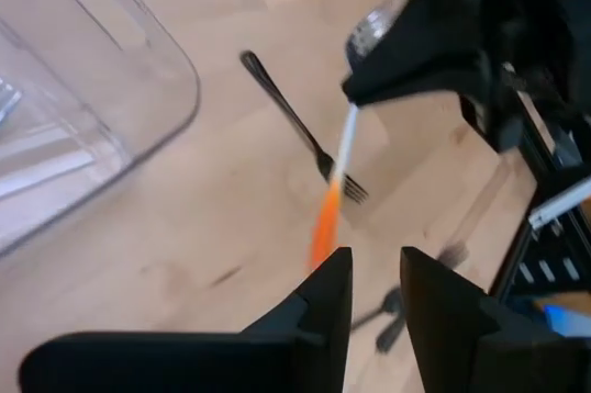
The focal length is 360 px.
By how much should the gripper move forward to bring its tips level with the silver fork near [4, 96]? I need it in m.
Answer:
roughly 0.119 m
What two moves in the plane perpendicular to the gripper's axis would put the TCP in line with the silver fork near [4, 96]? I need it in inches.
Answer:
8.2 in left and 1.6 in up
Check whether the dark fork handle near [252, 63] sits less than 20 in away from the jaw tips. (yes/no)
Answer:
yes
